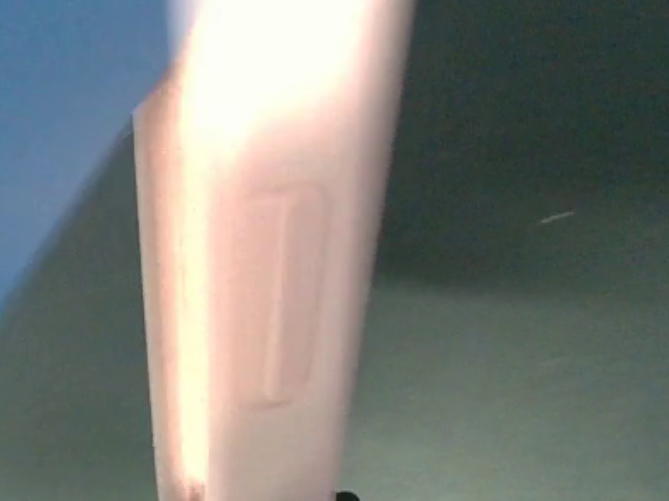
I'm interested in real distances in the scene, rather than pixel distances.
Input: How far is point (601, 428) to point (608, 240)?
Output: around 51 millimetres
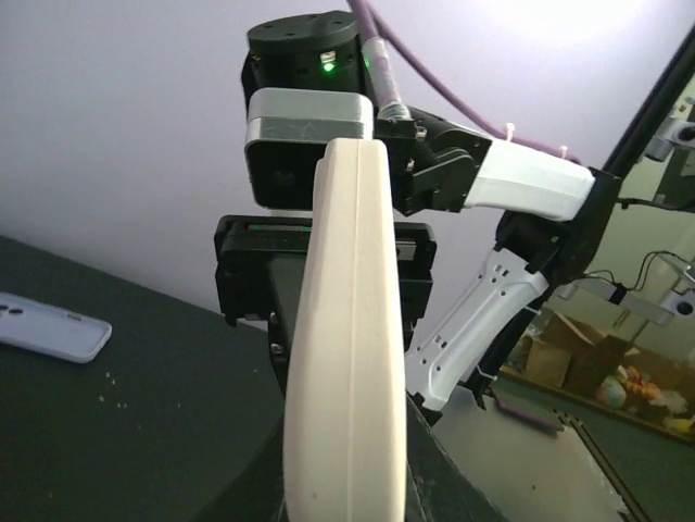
Input: How far is point (45, 336) to point (525, 349)?
Output: around 3031 millimetres
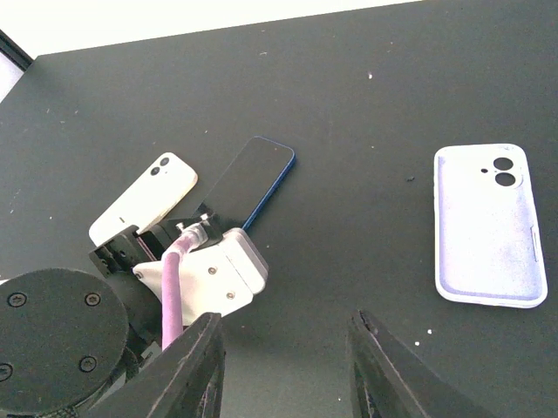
Input: How far is point (196, 172) to point (105, 185)?
Output: around 151 millimetres
